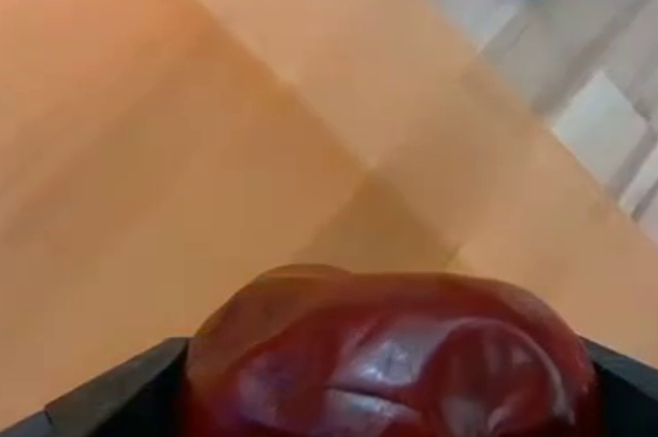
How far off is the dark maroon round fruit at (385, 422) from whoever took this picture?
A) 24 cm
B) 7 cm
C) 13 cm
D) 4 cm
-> B)
